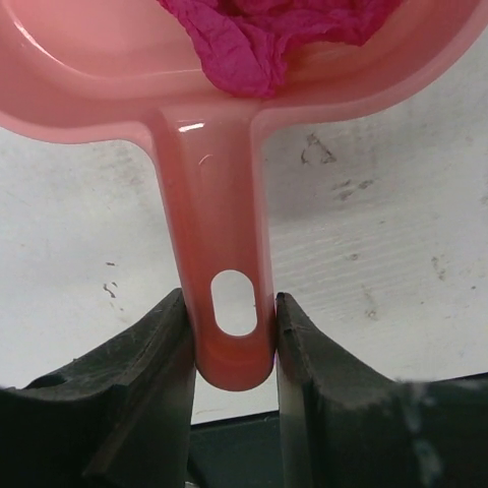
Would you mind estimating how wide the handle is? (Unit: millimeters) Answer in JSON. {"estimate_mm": 25}
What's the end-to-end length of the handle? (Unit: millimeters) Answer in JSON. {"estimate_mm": 77}
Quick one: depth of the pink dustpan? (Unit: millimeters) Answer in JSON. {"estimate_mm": 133}
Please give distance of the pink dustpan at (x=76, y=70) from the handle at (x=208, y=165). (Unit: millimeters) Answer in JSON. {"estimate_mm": 61}
